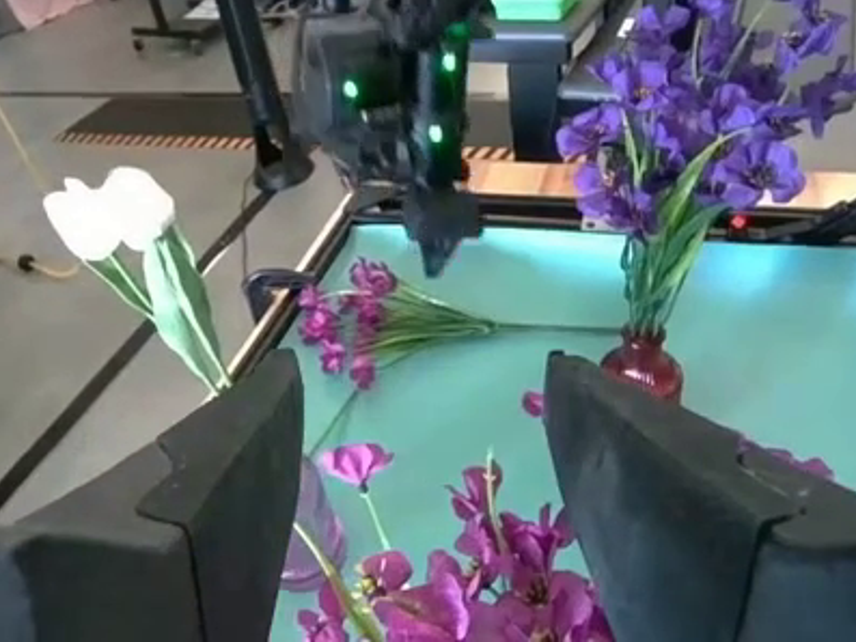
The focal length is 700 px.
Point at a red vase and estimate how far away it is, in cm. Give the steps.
Location: (639, 360)
Edges: (621, 344), (683, 375)
Span in the image = √((683 − 621)² + (375 − 344)²) = 69 px
Real span ≈ 5.2 cm
Depth = focal length × real span / span in the image = 700 × 5.2 / 69 = 52.8 cm
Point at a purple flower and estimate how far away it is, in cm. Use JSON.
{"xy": [757, 169], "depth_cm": 37.7}
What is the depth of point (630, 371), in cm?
50.4
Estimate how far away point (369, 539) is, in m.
0.539
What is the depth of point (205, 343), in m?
0.417
